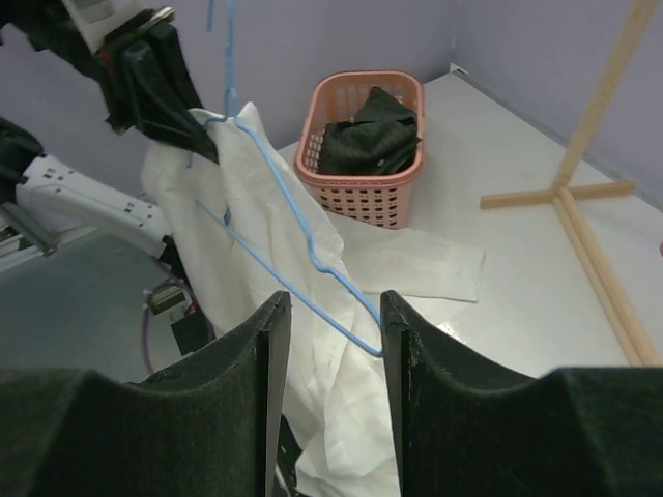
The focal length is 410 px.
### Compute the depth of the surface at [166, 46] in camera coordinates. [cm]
~32.6 centimetres

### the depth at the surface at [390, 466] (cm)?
~50.6 centimetres

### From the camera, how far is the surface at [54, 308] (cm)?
~73.3 centimetres

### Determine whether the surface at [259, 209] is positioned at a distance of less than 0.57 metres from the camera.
Yes

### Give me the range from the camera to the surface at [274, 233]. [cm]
~38.1 centimetres

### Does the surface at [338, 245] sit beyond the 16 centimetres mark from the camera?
Yes

